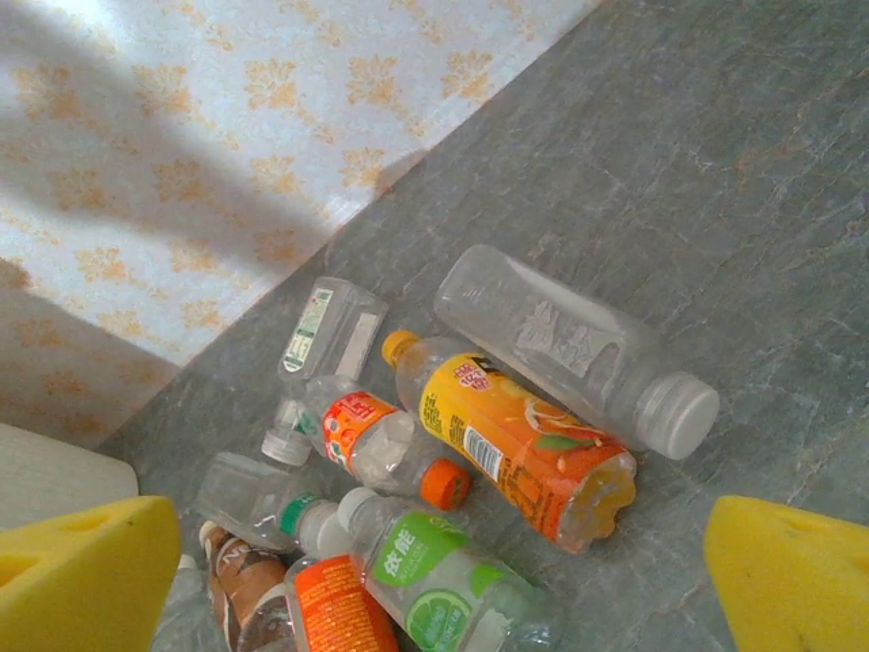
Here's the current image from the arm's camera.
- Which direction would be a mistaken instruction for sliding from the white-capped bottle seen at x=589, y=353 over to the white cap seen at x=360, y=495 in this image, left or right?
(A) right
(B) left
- A
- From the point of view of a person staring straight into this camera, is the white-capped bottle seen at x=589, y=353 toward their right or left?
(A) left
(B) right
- A
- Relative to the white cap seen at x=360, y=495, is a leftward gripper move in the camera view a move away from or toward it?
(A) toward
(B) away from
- A
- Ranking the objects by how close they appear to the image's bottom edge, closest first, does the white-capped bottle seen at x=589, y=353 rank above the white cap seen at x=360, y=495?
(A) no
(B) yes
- A
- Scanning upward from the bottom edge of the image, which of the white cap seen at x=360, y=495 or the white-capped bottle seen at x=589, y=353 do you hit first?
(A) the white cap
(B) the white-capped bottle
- A
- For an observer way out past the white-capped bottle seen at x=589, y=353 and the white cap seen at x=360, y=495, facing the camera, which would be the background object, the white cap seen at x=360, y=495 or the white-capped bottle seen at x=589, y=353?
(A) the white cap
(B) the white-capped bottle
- B
